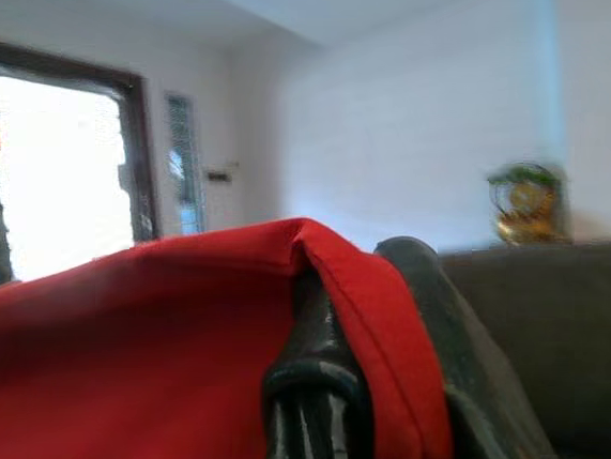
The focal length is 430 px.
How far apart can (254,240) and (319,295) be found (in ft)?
0.05

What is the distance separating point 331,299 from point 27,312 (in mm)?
89

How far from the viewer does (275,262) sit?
75 mm

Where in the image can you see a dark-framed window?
[54, 168]

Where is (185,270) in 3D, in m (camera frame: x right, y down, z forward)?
(-0.023, 0.008, 0.082)

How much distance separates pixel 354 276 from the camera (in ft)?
0.21

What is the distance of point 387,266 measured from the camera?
68 mm

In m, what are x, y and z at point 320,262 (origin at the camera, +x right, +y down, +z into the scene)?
(0.002, 0.005, 0.066)

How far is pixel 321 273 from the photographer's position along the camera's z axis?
6.6 centimetres

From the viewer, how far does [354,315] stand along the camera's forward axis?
62 millimetres

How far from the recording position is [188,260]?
0.08 meters

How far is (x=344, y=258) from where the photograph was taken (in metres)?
0.07

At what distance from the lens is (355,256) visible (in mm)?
67
